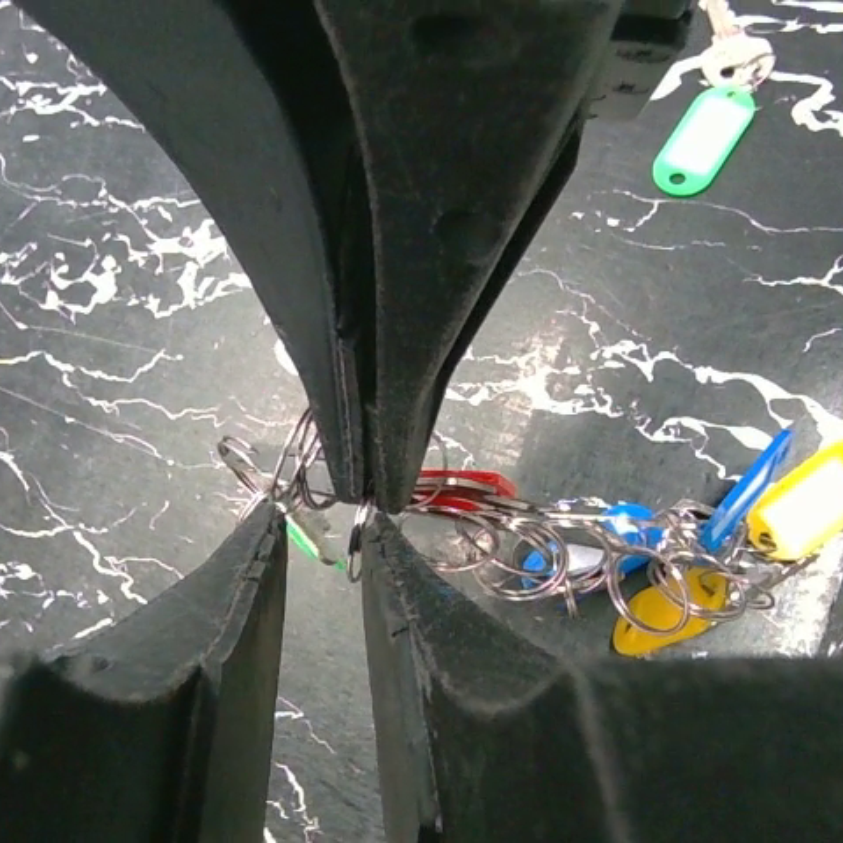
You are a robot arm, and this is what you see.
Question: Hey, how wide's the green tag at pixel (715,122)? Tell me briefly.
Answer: Close to 0.023 m.

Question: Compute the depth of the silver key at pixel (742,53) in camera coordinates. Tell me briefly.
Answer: Approximately 0.291 m.

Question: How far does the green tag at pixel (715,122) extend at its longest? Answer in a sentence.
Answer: It's 0.049 m long.

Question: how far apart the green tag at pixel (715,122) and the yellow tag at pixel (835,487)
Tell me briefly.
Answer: Best guess: 0.144 m.

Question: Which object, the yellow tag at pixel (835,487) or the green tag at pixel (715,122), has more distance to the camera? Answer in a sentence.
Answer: The green tag is more distant.

